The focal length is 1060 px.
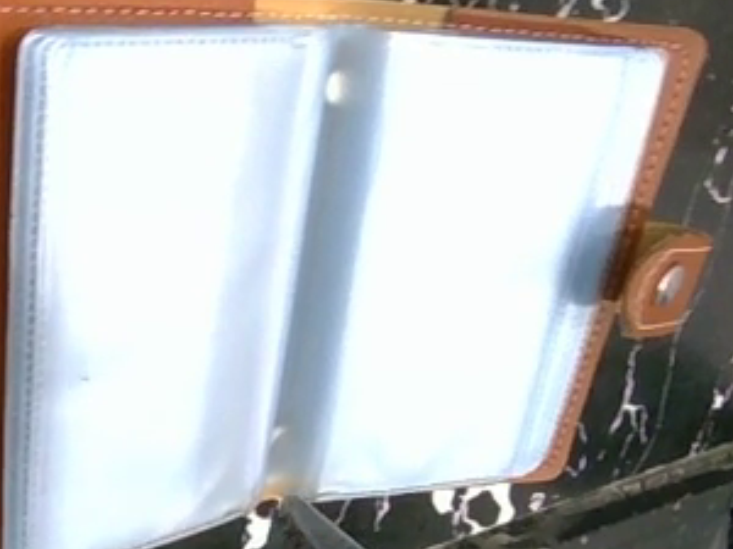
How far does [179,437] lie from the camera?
0.620 ft

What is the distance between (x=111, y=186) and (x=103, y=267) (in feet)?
0.043

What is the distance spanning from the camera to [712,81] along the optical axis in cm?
29.8

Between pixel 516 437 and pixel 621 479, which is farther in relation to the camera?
pixel 621 479

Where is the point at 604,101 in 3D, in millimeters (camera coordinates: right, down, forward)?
(43, -32, 219)

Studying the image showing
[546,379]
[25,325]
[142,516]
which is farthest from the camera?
[546,379]

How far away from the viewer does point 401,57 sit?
195 mm

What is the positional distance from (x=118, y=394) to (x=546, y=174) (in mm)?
95

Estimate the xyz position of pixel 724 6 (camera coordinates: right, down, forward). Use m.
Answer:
(0.084, -0.064, 0.290)

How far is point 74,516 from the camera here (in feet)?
0.577

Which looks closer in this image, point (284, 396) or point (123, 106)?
point (123, 106)

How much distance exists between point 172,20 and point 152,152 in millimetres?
21

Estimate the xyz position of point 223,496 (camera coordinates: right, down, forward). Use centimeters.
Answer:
(-2.8, 4.4, 20.5)

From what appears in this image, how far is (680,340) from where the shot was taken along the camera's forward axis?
1.119 ft

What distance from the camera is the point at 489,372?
23.2 cm

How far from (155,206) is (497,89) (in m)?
0.071

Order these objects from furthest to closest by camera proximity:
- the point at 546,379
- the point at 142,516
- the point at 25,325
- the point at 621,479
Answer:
the point at 621,479, the point at 546,379, the point at 142,516, the point at 25,325

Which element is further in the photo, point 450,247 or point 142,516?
point 450,247

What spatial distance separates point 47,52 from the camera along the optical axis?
0.482 feet

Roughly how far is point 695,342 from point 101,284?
0.751 feet

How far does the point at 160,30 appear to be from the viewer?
0.538 feet

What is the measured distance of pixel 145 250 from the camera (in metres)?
0.172

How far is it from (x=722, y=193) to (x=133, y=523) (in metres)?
0.206
